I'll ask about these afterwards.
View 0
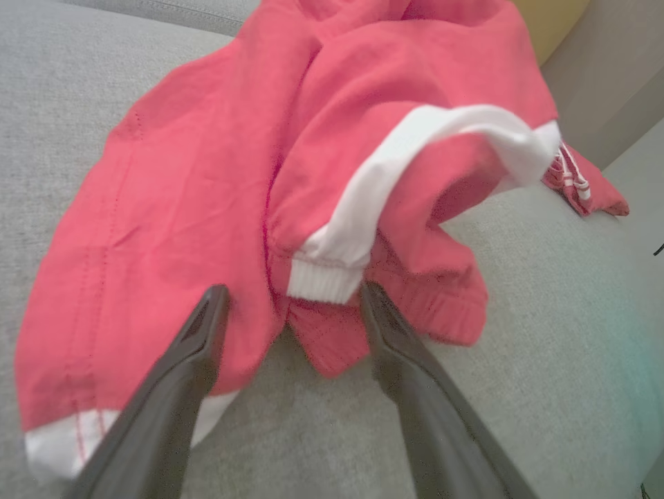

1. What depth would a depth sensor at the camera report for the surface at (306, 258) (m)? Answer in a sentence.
The estimated depth of the surface at (306, 258) from the camera is 0.099 m.
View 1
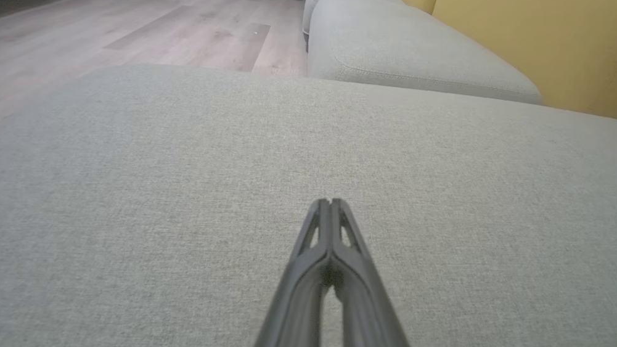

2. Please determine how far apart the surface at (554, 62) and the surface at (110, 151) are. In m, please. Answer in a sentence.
The estimated distance from the surface at (110, 151) to the surface at (554, 62) is 0.970 m.
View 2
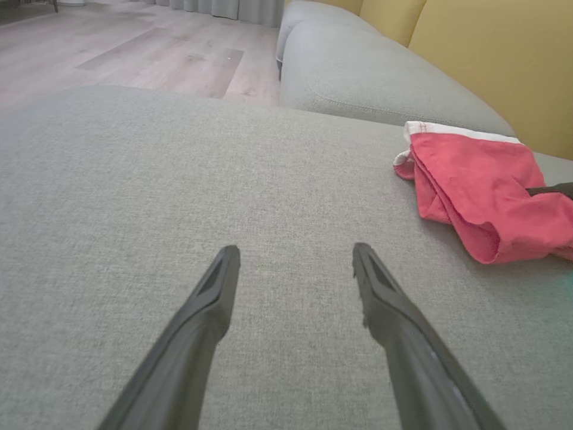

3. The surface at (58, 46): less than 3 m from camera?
yes
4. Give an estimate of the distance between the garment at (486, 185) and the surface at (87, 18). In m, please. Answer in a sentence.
Between the garment at (486, 185) and the surface at (87, 18), the distance is 3.083 m.
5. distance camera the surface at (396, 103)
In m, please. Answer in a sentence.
The camera is separated from the surface at (396, 103) by 0.649 m.
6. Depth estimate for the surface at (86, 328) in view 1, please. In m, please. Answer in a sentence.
The distance from the camera to the surface at (86, 328) in view 1 is 0.157 m.
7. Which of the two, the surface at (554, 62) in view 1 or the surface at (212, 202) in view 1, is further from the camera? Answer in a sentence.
Comparing the surface at (212, 202) in view 1 and the surface at (554, 62) in view 1, the more distant object is the surface at (554, 62) in view 1.
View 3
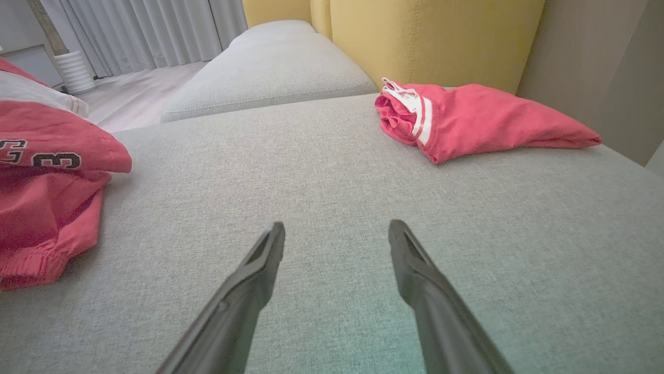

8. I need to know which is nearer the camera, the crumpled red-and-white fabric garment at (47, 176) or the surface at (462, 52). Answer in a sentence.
Of the crumpled red-and-white fabric garment at (47, 176) and the surface at (462, 52), the one in front from the camera's view is the crumpled red-and-white fabric garment at (47, 176).
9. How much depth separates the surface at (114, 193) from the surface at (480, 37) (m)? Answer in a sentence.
The range offset of the surface at (480, 37) beyond the surface at (114, 193) is 0.307 m.
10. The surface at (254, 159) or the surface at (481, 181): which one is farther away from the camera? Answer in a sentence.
Between the surface at (254, 159) and the surface at (481, 181), the greater distance from the camera belongs to the surface at (254, 159).
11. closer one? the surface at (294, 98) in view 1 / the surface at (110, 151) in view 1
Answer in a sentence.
Of the surface at (110, 151) in view 1 and the surface at (294, 98) in view 1, the one nearer the lens is the surface at (110, 151) in view 1.
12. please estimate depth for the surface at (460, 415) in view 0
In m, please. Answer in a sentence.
The depth at the surface at (460, 415) in view 0 is 0.066 m.
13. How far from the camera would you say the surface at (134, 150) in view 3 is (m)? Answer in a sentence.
The surface at (134, 150) in view 3 lies at roughly 0.313 m from the camera.
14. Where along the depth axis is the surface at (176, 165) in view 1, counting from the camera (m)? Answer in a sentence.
The distance between the lens and the surface at (176, 165) in view 1 is 0.253 m.
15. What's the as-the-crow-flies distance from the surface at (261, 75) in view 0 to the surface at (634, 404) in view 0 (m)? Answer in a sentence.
The estimated distance from the surface at (634, 404) in view 0 to the surface at (261, 75) in view 0 is 0.310 m.
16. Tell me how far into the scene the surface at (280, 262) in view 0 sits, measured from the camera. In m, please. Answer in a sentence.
In camera coordinates, the surface at (280, 262) in view 0 has a depth of 0.102 m.
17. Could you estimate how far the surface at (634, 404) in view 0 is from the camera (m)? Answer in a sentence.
The estimated depth of the surface at (634, 404) in view 0 from the camera is 0.240 m.
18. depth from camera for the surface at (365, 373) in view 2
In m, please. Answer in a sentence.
Along the camera's viewing axis, the surface at (365, 373) in view 2 is 0.156 m out.
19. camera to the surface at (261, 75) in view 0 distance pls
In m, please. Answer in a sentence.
Looking through the camera, the surface at (261, 75) in view 0 is about 0.114 m away.
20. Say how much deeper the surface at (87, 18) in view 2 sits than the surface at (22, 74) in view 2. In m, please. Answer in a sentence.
The surface at (87, 18) in view 2 is more remote from the camera than the surface at (22, 74) in view 2 by 1.006 m.
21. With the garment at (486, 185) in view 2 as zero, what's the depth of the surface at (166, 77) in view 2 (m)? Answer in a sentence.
The depth offset of the surface at (166, 77) in view 2 relative to the garment at (486, 185) in view 2 is 1.291 m.
